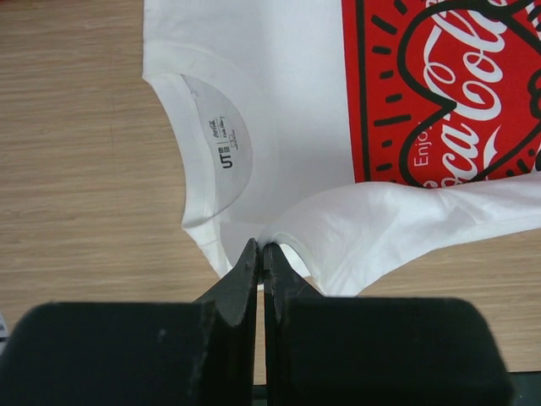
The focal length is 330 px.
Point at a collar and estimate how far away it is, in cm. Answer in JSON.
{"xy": [215, 139], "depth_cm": 31.1}
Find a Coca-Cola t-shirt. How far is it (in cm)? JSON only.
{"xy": [278, 75], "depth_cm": 29.1}
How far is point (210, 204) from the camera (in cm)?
33.4
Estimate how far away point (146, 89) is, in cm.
29.6
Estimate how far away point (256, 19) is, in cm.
27.5
